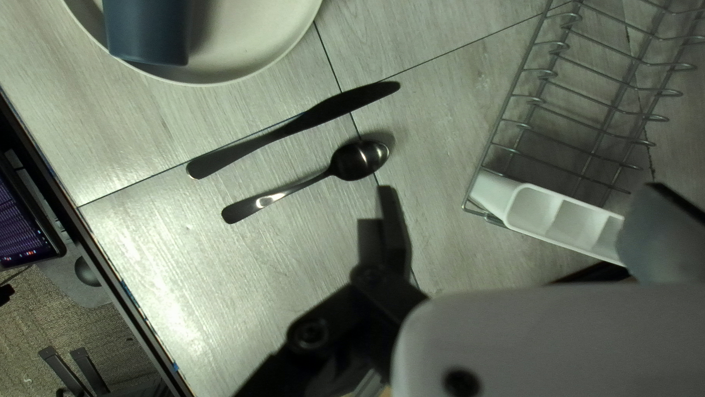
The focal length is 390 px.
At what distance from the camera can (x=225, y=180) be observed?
16.68 inches

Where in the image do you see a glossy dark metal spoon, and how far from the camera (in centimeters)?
[358,160], 41.2 centimeters

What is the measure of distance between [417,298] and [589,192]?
0.449 m

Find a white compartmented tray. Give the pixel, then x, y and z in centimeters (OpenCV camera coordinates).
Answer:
(522, 209), at (15.7, 1.2, 35.9)

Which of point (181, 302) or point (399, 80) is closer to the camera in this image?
point (399, 80)

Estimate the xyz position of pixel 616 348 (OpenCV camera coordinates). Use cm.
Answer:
(4.8, 2.7, 7.0)

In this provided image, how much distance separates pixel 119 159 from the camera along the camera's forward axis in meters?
0.407

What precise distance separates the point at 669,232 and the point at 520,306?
8.5cm

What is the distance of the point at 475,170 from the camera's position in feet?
1.467

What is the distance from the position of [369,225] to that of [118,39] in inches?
11.80

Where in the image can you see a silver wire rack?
[506,110]

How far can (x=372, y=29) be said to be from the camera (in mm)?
398

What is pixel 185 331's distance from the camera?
46.5 cm

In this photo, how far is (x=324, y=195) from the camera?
1.440ft

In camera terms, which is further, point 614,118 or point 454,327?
point 614,118

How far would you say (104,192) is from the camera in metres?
0.414

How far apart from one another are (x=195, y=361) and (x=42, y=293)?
117.0cm

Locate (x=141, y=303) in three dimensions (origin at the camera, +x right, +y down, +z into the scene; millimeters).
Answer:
(-236, 122, 451)

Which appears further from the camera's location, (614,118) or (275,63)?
(614,118)

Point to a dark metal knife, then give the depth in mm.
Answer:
(293, 125), 414 mm

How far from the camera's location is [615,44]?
425mm
